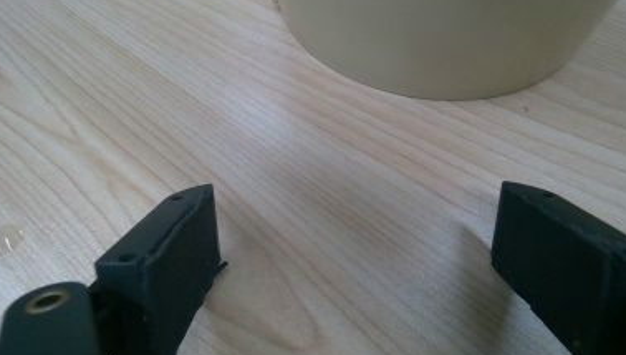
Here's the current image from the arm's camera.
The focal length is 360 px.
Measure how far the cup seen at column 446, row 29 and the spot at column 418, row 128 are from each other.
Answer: 3.3 cm.
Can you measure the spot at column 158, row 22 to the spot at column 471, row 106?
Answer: 13.2 cm.
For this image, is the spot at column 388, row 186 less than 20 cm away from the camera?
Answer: Yes.
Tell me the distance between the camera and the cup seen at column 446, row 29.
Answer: 10.4 cm.
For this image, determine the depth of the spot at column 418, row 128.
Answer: 12.4 cm.
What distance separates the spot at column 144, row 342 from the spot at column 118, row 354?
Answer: 0.5 cm.
